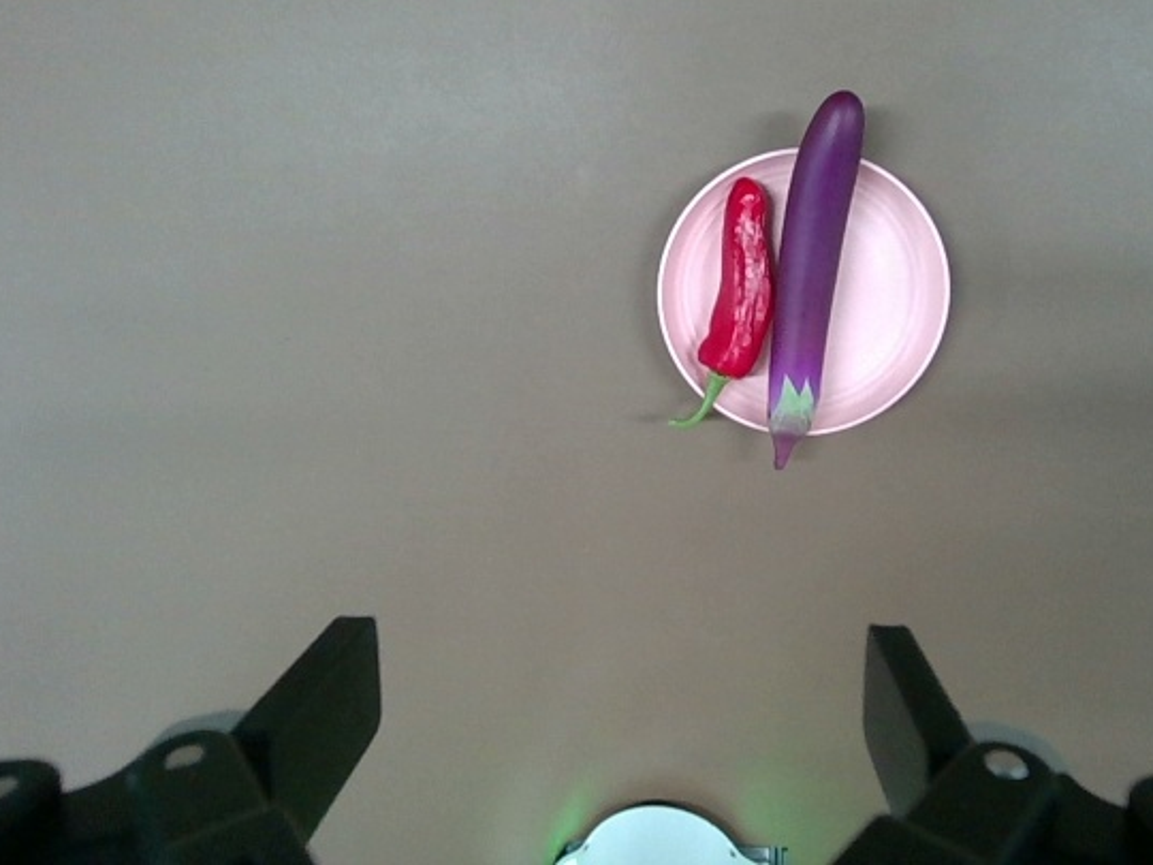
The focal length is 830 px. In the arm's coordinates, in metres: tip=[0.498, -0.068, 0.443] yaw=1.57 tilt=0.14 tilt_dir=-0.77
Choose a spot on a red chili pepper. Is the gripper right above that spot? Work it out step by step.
Red chili pepper: at (741, 315)
Going straight down, the gripper lands at: (717, 340)
Offset right in the image: about 0.016 m
Offset up in the image: about 0.018 m
Image right, in the arm's axes = (cos(yaw), sin(yaw)) = (cos(1.57), sin(1.57)) = (0.001, 1.000)
Image up, in the arm's axes = (-sin(yaw), cos(yaw)) = (-1.000, 0.001)
Move = offset right * image right + offset up * image up = 0.016 * (0.001, 1.000) + 0.018 * (-1.000, 0.001) = (-0.018, 0.016) m
Goal = tip + move = (0.498, -0.068) + (-0.018, 0.016) = (0.480, -0.052) m
Distance to move = sqrt((-0.018)^2 + 0.016^2) = 0.024 m
Lined up (within 0.02 m)? 0.024 >= 0.02, so no
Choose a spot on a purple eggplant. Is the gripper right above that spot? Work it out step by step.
Purple eggplant: at (831, 144)
Going straight down, the gripper lands at: (717, 340)
Offset right in the image: about 0.071 m
Offset up in the image: about 0.126 m
Image right, in the arm's axes = (cos(yaw), sin(yaw)) = (cos(1.57), sin(1.57)) = (0.001, 1.000)
Image up, in the arm's axes = (-sin(yaw), cos(yaw)) = (-1.000, 0.001)
Move = offset right * image right + offset up * image up = 0.071 * (0.001, 1.000) + 0.126 * (-1.000, 0.001) = (-0.126, 0.071) m
Goal = tip + move = (0.498, -0.068) + (-0.126, 0.071) = (0.372, 0.003) m
Distance to move = sqrt((-0.126)^2 + 0.071^2) = 0.145 m
Lined up (within 0.02 m)? 0.145 >= 0.02, so no
